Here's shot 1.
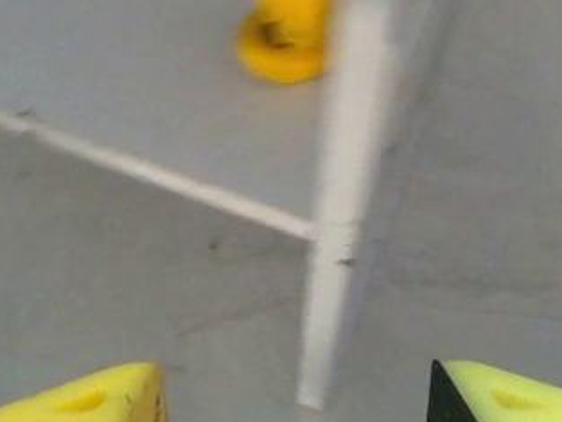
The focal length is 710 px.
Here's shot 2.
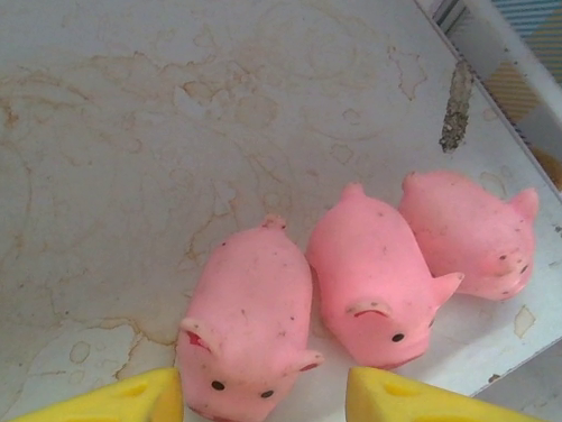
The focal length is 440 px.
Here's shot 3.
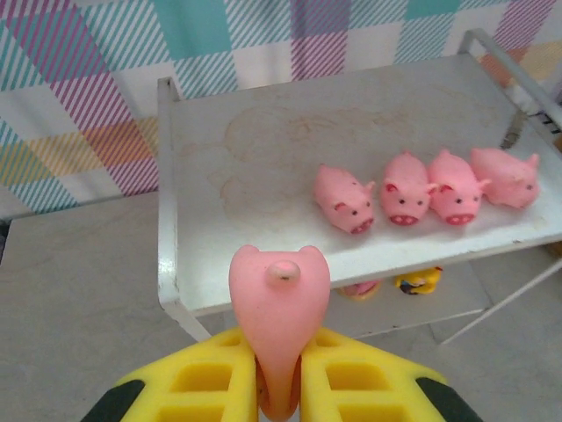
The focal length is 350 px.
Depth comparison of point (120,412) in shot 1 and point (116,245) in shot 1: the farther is point (116,245) in shot 1.
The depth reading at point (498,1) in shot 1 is 19.4 in.
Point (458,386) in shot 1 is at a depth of 3.3 in.
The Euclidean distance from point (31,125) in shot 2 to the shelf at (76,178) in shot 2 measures 0.9 in.
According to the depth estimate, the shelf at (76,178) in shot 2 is 5.0 in from the camera.
